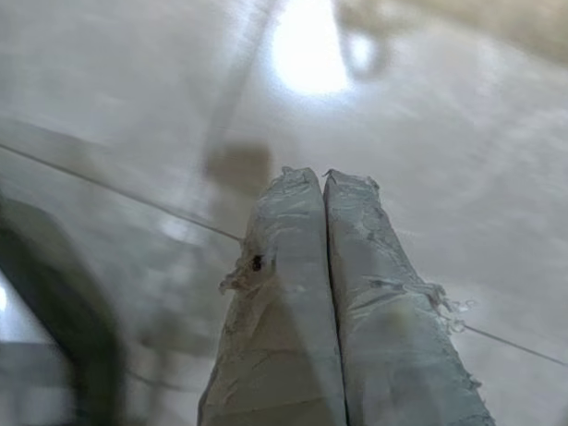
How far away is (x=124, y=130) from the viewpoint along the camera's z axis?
692 millimetres

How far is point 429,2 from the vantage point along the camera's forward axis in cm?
67.2

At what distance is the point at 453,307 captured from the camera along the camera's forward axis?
2.443 feet

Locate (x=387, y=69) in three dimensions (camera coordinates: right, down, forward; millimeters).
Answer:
(118, -164, 685)

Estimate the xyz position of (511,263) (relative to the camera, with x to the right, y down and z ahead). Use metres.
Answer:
(0.279, 0.063, 0.733)

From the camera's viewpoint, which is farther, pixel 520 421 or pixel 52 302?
pixel 520 421

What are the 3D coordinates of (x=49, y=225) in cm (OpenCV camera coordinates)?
(-28.6, 1.5, 71.0)

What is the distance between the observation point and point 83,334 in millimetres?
610

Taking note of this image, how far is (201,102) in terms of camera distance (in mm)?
686

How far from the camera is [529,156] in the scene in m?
0.71

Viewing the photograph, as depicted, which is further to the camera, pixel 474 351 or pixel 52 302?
pixel 474 351

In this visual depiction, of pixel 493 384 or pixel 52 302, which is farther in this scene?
pixel 493 384

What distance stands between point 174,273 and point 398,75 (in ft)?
1.16

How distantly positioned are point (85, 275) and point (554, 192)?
1.906 ft

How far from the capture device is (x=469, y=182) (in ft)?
2.34

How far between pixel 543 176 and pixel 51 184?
0.59 m

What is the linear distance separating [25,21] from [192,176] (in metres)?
0.26

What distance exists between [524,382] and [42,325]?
588 millimetres

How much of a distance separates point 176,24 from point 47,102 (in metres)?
0.18

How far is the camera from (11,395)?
54.8 cm

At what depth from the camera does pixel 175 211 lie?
2.309 feet
